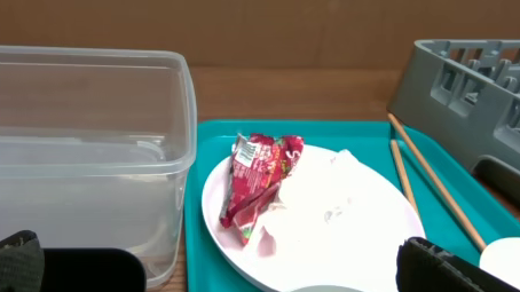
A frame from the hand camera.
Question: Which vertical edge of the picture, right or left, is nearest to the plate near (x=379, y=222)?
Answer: right

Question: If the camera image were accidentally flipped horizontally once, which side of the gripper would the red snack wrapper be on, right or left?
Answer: left

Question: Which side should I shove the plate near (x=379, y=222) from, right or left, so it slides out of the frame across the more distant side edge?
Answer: right

